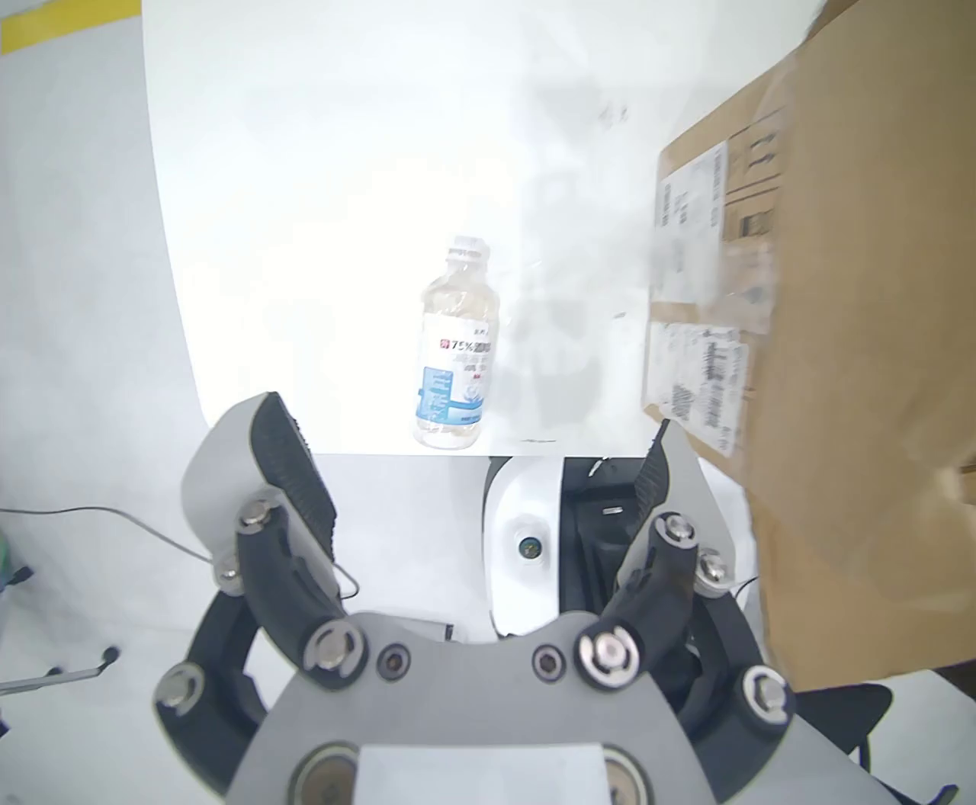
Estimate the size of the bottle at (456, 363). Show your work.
Real span ≈ 18.0 cm
Endpoints: (452, 449), (464, 236)
Apparent span = √((464 - 452)² + (449 - 236)²) = 213 px
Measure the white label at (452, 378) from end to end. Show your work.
Real span ≈ 9.0 cm
Endpoints: (446, 424), (460, 317)
Apparent span = √((460 - 446)² + (424 - 317)²) = 108 px
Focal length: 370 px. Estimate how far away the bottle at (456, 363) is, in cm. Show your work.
Depth = focal length · real span / apparent span = 370 · 18.0 / 213 = 31.3 cm
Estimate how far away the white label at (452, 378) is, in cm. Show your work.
Depth = focal length · real span / apparent span = 370 · 9.0 / 108 = 30.8 cm
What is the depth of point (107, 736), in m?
1.48
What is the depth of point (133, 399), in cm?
101.0
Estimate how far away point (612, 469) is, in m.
0.81
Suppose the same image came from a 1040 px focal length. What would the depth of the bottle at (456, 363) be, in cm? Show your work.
Depth = focal length · real span / apparent span = 1040 · 18.0 / 213 = 87.9 cm
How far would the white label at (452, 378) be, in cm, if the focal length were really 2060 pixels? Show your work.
Depth = focal length · real span / apparent span = 2060 · 9.0 / 108 = 171.7 cm
